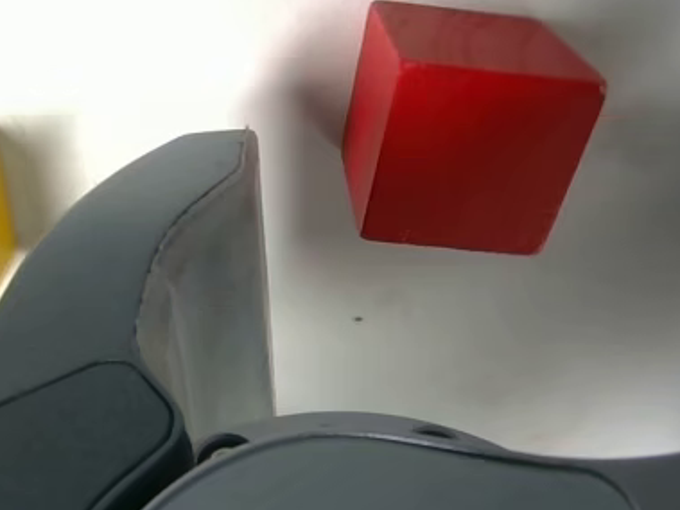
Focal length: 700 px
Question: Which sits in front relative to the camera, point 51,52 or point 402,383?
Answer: point 51,52

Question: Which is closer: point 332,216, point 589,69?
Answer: point 589,69

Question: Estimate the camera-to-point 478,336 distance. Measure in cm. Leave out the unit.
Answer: 22.3

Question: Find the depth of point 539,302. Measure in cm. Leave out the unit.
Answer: 21.7

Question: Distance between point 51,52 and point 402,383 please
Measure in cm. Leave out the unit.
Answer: 14.6

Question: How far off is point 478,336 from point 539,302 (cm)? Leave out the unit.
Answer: 2.1

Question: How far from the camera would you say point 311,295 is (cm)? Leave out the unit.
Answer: 20.8

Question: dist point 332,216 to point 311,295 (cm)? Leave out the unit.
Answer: 2.8

